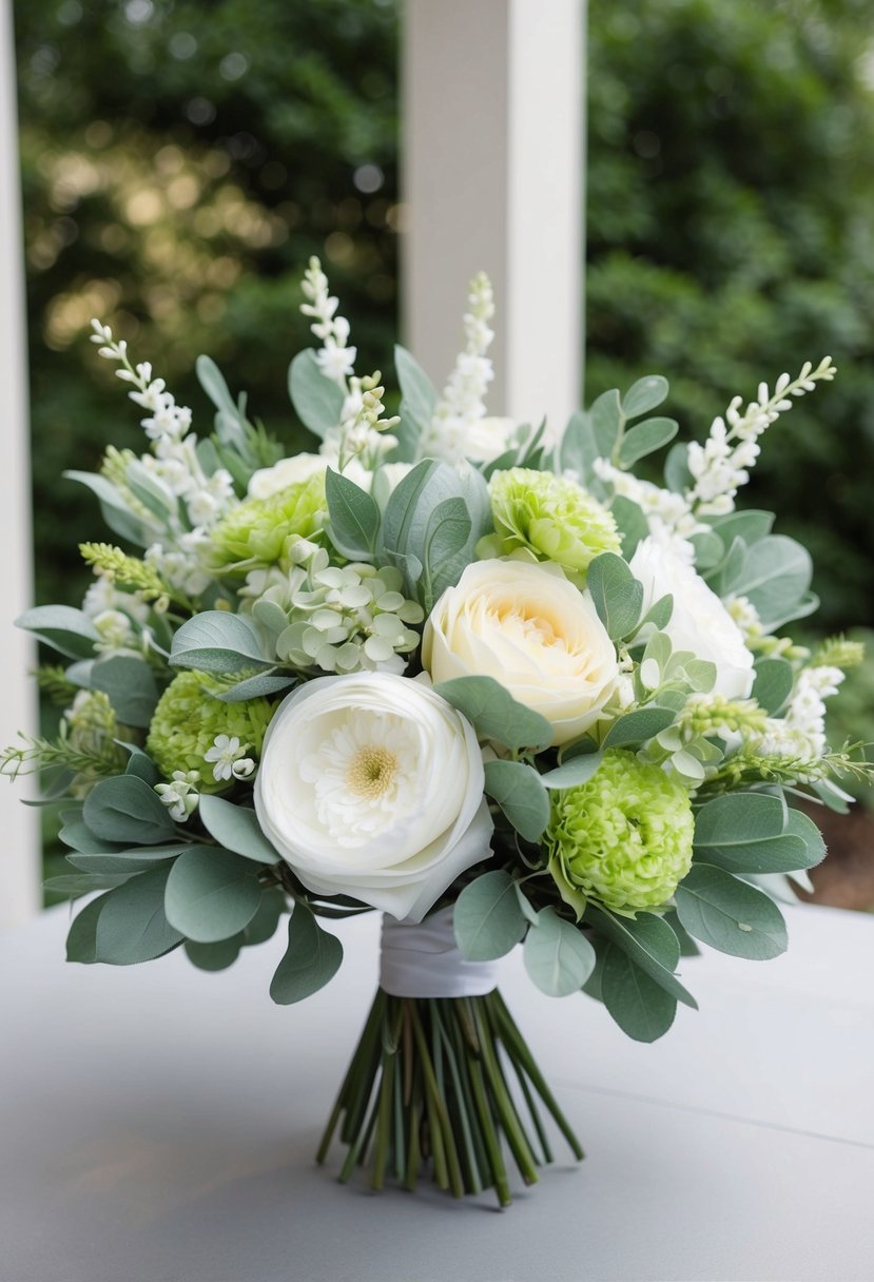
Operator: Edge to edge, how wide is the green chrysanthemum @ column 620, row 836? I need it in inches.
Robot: 2.3 inches
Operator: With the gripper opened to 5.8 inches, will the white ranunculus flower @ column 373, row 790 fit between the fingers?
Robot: yes
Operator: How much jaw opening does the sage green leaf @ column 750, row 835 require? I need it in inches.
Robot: 1.3 inches
